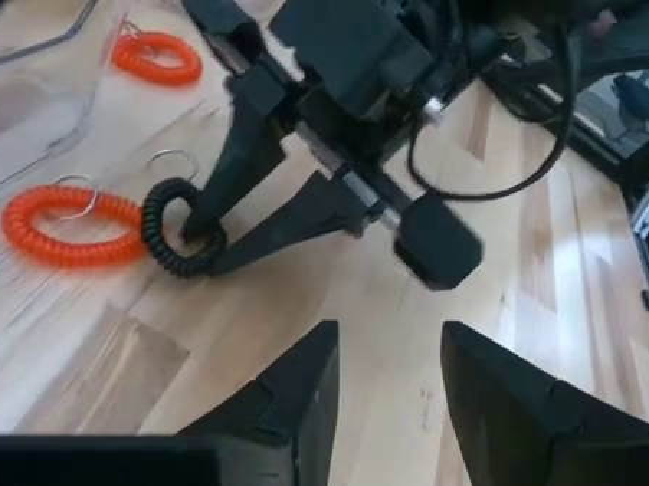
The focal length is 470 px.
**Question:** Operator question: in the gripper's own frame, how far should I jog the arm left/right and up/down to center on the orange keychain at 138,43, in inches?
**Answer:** left 5.8 in, up 3.4 in

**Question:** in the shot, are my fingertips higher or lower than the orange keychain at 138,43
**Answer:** lower

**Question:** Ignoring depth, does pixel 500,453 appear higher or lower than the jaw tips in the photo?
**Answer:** lower

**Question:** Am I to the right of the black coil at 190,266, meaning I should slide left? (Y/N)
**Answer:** Y

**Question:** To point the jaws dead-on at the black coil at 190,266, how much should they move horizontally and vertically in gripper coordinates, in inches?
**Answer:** left 3.4 in, down 0.8 in

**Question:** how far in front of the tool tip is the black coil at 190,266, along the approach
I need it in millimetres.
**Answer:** 110 mm

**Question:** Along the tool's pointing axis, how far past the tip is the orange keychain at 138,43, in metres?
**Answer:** 0.230 m

